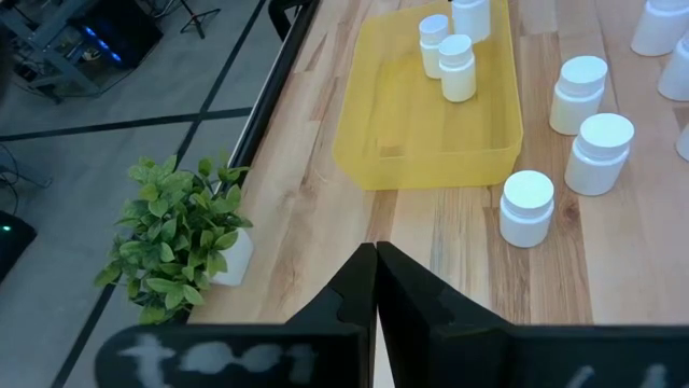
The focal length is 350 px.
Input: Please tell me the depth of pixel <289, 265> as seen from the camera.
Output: 0.39 m
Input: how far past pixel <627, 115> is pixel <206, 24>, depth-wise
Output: 2.36 m
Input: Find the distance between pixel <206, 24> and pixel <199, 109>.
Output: 1.05 m
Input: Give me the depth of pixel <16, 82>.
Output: 2.96 m
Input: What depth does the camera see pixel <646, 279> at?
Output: 0.27 m
